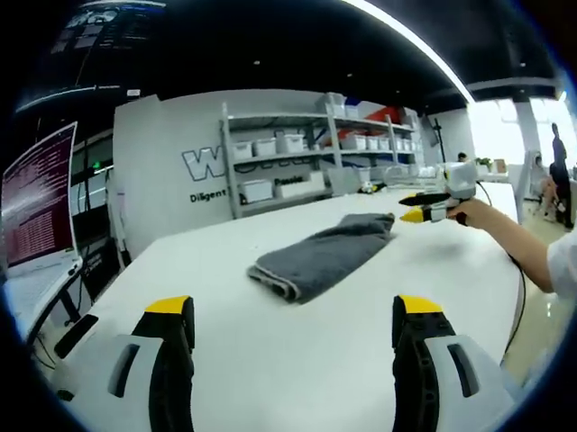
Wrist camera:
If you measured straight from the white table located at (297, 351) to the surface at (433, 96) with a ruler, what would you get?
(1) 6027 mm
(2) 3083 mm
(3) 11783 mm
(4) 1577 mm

(1) 6027 mm

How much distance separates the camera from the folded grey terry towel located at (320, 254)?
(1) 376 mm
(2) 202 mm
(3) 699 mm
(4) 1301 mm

(1) 376 mm

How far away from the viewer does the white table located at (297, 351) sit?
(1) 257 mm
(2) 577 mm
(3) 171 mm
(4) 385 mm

(3) 171 mm

